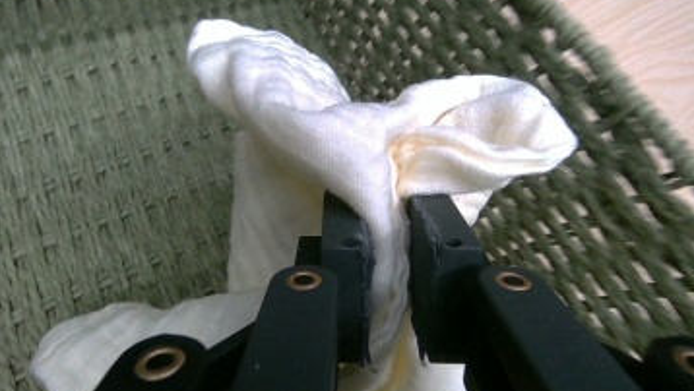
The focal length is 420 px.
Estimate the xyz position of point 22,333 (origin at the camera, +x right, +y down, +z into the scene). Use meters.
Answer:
(-0.128, 0.054, 0.164)

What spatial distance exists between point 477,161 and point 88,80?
0.677 ft

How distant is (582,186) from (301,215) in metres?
0.096

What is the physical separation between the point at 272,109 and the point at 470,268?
2.08 inches

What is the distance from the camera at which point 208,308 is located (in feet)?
0.465

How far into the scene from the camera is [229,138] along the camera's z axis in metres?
0.217

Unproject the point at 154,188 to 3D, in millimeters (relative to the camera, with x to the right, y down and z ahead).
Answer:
(-92, -3, 199)

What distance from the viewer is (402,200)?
0.320 feet

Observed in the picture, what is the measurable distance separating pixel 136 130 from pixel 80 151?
2.7 centimetres

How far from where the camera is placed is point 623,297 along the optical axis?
0.474ft

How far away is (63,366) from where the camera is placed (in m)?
0.114

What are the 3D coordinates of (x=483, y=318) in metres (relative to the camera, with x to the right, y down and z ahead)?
(0.022, 0.020, 0.067)

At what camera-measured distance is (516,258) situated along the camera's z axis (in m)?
0.179

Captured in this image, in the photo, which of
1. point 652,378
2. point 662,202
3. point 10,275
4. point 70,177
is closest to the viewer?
point 652,378

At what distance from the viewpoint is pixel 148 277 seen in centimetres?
18.3

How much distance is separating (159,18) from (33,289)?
0.156m

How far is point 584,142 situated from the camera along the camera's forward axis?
13.4 cm

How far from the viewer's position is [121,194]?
194 millimetres

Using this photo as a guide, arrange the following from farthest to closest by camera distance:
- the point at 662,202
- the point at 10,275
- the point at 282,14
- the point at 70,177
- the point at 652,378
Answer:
the point at 282,14 → the point at 70,177 → the point at 10,275 → the point at 662,202 → the point at 652,378

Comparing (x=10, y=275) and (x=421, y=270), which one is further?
(x=10, y=275)

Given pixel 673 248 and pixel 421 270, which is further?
pixel 673 248

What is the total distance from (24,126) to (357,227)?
194 millimetres

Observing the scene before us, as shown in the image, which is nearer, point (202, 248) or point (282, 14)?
point (202, 248)
